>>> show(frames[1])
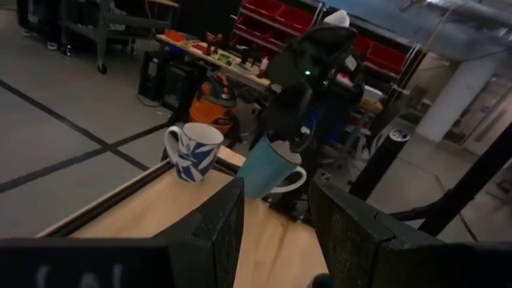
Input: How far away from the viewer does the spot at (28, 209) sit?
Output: 4.8 feet
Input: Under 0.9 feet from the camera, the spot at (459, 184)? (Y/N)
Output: N
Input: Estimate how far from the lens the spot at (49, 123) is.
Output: 7.0 feet
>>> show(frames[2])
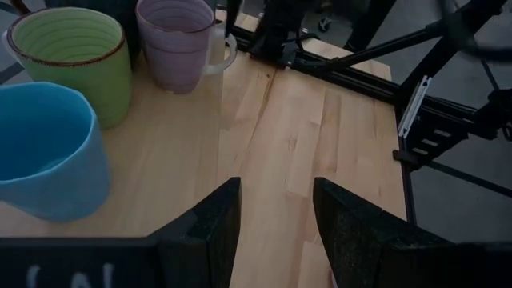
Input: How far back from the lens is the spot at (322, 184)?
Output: 0.3 feet
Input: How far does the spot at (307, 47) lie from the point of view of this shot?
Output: 2.5 feet
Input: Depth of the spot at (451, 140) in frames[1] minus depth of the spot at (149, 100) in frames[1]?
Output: 5.6 feet
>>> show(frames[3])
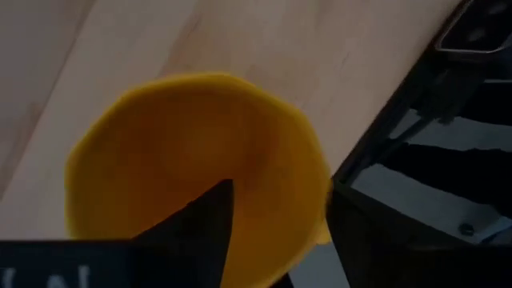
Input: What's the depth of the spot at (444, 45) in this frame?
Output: 0.6 feet
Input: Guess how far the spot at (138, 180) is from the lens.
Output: 0.4 feet
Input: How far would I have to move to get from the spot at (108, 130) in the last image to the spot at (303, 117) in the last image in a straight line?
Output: 0.5 feet
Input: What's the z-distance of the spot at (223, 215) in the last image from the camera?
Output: 0.3 feet
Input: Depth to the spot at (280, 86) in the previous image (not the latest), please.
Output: 2.1 feet
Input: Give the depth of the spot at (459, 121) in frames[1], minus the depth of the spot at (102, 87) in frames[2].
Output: 14.6 feet
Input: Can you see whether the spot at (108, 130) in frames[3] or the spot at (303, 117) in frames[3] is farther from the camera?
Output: the spot at (303, 117) in frames[3]
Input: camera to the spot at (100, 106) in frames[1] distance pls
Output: 8.6 feet
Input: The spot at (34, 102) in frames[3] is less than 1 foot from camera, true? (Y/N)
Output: Y
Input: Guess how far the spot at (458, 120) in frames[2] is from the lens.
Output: 2.2 feet
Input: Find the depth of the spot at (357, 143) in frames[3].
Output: 0.7 feet
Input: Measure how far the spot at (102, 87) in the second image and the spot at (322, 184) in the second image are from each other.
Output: 0.8 feet
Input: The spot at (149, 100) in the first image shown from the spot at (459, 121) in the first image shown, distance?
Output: 17.2 feet
